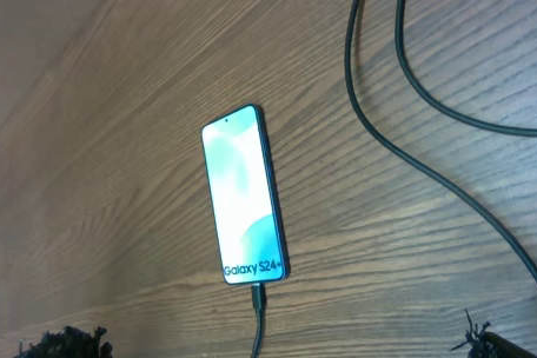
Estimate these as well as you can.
How long is the phone near (236,140) in reality? Roughly is fine.
6 inches, roughly.
